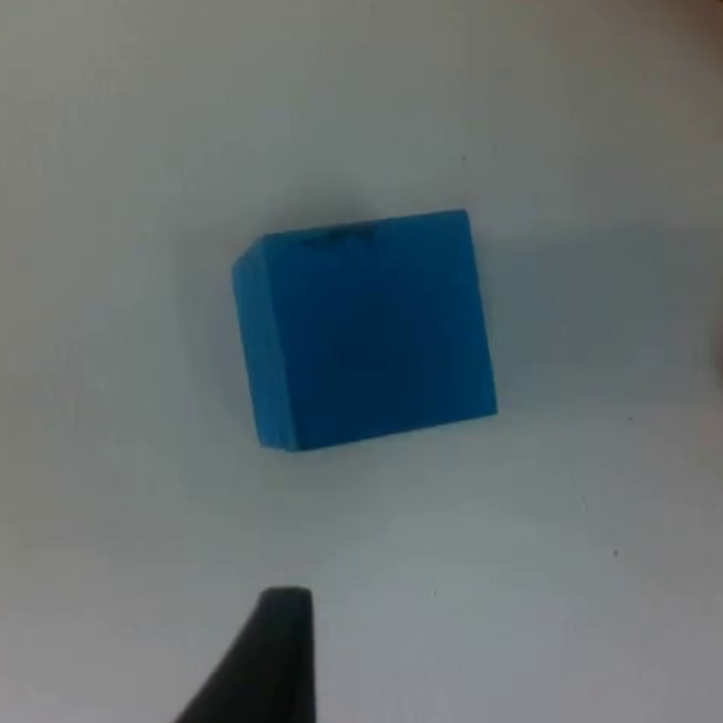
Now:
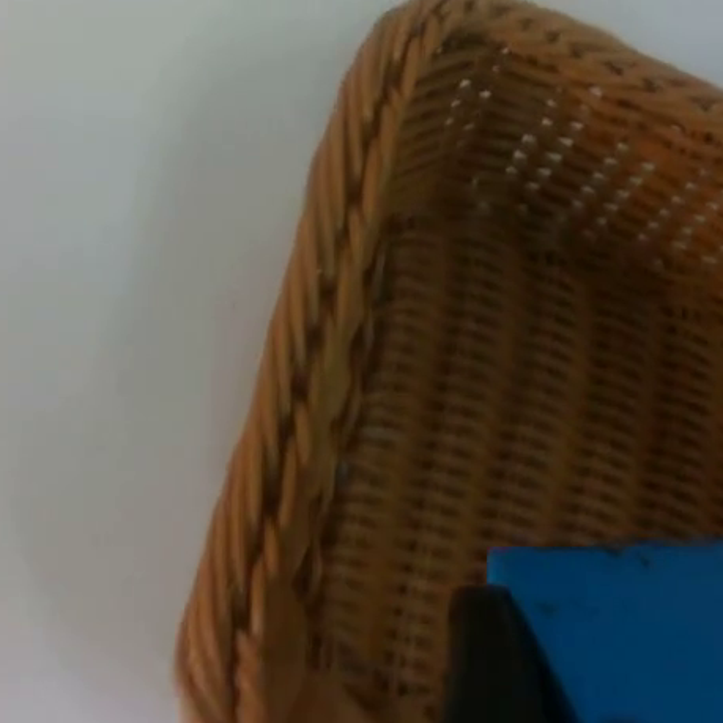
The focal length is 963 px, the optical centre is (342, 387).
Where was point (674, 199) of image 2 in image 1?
out of view
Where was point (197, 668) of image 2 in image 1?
out of view
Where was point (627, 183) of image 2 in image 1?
out of view
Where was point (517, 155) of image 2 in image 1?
out of view
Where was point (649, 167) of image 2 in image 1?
out of view
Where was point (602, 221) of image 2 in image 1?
out of view
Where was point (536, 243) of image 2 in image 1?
out of view
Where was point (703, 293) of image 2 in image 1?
out of view
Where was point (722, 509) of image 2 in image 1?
out of view
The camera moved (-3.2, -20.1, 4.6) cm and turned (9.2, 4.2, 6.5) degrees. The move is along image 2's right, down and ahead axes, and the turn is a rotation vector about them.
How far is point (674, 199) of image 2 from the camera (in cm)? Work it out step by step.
Same point in image 1: out of view, so can't triangulate
Depth by eye ≈ 26.9 cm
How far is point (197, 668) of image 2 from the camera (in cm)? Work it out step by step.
Same point in image 1: out of view, so can't triangulate
Depth by eye ≈ 17.7 cm
